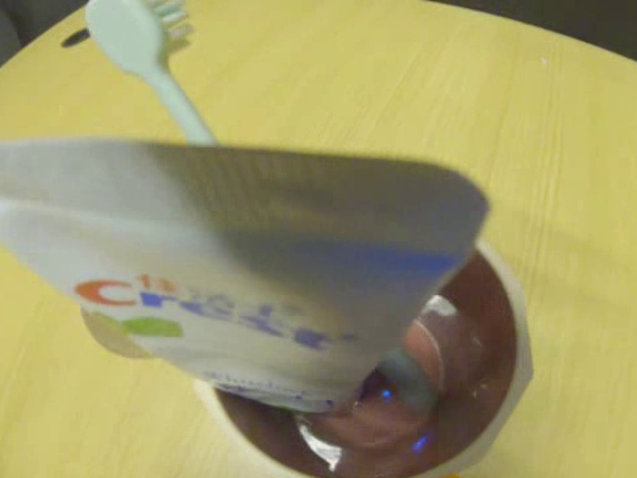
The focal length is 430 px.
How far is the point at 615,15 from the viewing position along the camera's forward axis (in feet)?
0.834

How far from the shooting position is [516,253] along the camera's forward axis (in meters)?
0.214

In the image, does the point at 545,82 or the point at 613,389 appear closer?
the point at 613,389

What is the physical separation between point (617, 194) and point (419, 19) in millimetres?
261

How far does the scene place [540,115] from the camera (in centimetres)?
26.9

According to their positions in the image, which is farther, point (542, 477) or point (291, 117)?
point (291, 117)

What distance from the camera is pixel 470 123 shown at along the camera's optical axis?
0.268 metres

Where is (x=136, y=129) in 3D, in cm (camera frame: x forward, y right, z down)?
(30.0, -14.5, -9.9)

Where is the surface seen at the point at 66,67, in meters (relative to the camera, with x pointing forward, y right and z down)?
(0.386, -0.301, -0.230)

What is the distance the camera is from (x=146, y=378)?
0.198 m

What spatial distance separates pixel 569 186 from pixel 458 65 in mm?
150

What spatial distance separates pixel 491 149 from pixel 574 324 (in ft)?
0.453

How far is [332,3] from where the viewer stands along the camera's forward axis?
0.372 meters

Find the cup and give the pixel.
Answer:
(500, 408)

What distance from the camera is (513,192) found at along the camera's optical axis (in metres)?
0.235

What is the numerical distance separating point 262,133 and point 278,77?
0.239 feet

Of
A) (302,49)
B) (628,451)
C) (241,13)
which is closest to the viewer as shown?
(628,451)

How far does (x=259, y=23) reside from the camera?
363mm
